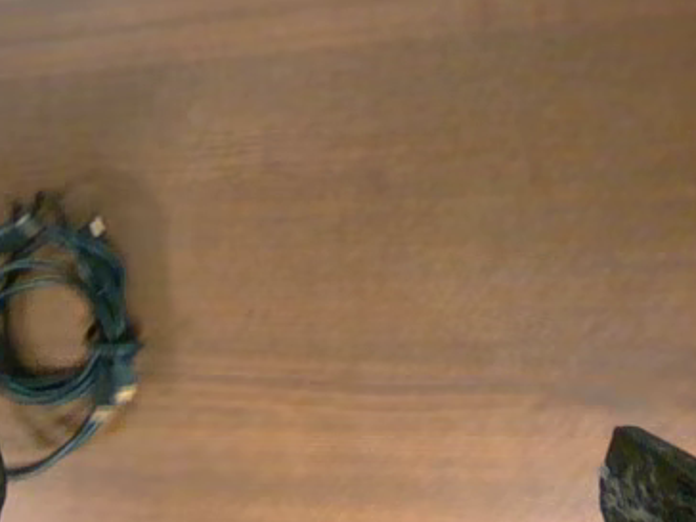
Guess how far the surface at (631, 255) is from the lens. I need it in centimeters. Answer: About 42.0 cm
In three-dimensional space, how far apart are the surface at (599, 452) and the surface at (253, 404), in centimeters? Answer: About 21.9 cm
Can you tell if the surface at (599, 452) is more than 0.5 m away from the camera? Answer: No
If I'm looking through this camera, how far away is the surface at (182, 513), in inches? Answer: About 16.1 in
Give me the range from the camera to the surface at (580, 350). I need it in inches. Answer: About 16.1 in
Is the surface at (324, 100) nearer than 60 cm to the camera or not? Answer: Yes
